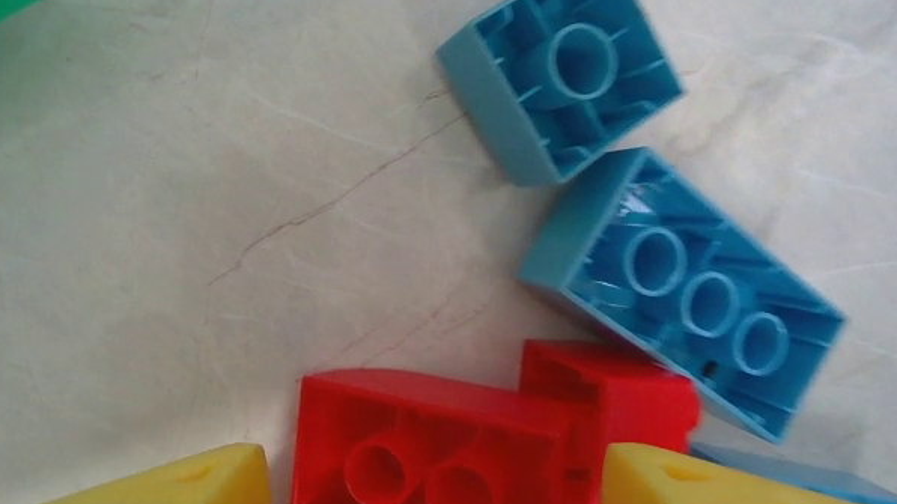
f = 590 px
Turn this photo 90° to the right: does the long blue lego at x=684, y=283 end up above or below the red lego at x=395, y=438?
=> below
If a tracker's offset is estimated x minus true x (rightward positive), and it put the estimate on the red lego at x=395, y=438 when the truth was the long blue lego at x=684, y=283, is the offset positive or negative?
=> negative
